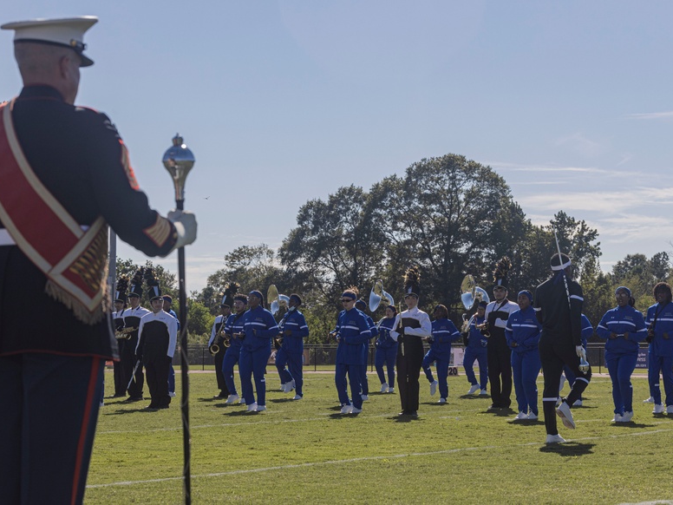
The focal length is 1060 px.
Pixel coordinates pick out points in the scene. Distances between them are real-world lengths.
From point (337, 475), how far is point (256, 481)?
32.7 inches

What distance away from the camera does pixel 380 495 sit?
27.3 feet

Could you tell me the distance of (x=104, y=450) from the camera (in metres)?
12.0

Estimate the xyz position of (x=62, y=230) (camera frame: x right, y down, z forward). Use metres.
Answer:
(-1.00, -0.08, 3.87)

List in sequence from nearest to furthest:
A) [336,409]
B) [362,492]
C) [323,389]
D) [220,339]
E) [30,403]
[30,403] < [362,492] < [336,409] < [220,339] < [323,389]

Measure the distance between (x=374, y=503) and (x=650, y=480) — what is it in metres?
2.74

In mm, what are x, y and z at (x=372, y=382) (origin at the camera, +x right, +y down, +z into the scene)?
(1094, 3941, 32278)

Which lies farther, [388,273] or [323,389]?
[388,273]

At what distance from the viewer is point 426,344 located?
49.4 metres

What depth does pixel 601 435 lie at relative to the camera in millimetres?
13731

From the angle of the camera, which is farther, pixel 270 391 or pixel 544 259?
pixel 544 259

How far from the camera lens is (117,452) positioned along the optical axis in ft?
38.9

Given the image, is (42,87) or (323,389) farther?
(323,389)

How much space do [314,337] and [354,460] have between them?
187ft

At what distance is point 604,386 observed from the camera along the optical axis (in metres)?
29.4

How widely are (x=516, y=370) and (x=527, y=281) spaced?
5742 centimetres

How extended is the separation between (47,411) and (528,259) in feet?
234

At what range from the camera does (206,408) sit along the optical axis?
20.2 meters

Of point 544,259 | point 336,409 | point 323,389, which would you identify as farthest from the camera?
point 544,259

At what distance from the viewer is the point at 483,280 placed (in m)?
72.6

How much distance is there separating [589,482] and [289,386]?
1688cm

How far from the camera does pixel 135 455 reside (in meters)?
11.5

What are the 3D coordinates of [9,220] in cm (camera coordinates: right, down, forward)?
(-119, -11, 386)
